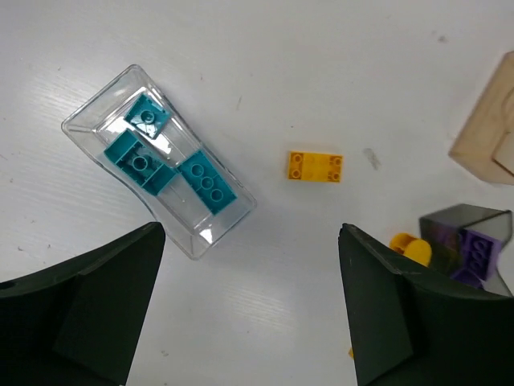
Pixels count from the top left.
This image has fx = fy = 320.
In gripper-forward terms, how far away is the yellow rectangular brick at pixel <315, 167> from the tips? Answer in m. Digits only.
0.164
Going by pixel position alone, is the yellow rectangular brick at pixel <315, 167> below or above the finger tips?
above
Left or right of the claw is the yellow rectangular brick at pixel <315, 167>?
right
